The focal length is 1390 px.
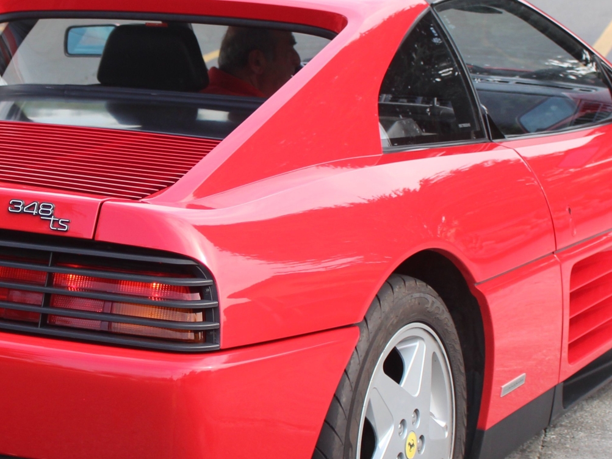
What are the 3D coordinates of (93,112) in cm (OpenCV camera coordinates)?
(-54, -30, 351)

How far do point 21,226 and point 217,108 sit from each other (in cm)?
104

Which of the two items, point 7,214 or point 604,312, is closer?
point 7,214

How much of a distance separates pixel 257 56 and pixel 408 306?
857mm

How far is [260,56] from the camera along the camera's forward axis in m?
3.49

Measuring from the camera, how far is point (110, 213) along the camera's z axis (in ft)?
8.29

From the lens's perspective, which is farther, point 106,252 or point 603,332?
point 603,332

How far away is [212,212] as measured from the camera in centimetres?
259

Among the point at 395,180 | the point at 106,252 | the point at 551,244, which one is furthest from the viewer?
the point at 551,244

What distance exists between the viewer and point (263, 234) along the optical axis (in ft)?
8.66

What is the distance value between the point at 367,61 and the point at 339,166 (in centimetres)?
35

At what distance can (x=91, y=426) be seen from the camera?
250cm

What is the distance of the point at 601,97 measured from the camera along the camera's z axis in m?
4.31

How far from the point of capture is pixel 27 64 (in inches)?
151

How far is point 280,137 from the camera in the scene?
9.45 feet

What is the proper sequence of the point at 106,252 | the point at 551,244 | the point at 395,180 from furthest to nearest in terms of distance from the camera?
1. the point at 551,244
2. the point at 395,180
3. the point at 106,252

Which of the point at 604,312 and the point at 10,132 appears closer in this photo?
the point at 10,132

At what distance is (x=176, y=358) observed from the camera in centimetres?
248

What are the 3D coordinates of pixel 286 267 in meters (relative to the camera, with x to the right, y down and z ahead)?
(-0.04, 0.07, 2.66)

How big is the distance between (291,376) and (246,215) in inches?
12.4

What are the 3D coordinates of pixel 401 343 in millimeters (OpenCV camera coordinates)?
(204, 245, 3046)

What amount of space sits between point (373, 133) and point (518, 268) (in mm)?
562

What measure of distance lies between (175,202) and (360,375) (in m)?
0.54
